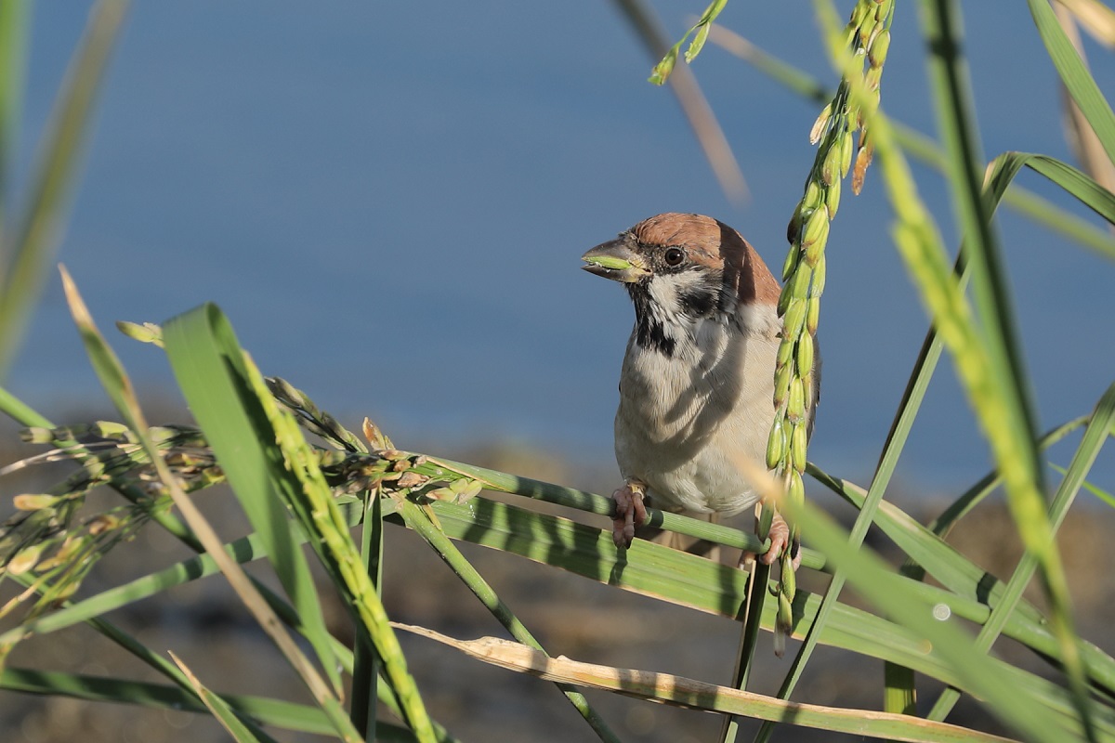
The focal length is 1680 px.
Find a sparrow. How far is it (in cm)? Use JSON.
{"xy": [695, 370], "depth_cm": 37.0}
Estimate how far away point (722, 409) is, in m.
0.361
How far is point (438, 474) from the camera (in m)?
0.249
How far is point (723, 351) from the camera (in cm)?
37.3
